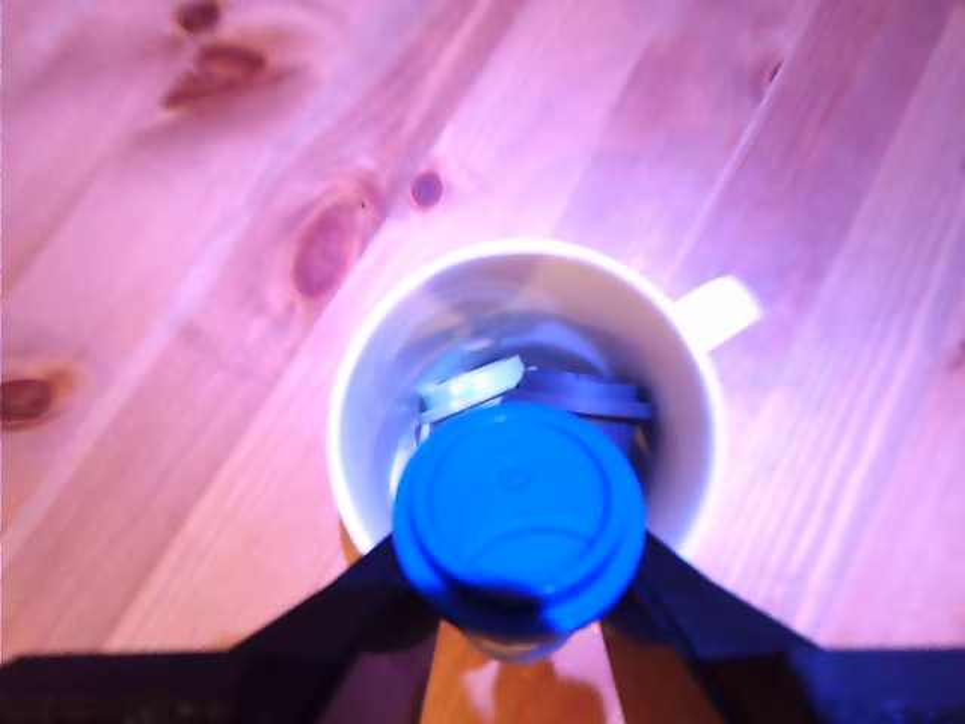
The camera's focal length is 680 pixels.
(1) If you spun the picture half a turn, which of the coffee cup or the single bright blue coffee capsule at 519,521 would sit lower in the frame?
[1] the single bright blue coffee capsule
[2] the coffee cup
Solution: [2] the coffee cup
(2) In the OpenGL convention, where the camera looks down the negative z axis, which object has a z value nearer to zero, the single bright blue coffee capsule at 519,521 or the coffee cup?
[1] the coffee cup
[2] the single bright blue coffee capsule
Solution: [2] the single bright blue coffee capsule
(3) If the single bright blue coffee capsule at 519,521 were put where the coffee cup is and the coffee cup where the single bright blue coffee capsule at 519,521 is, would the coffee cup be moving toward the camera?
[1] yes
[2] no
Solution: [1] yes
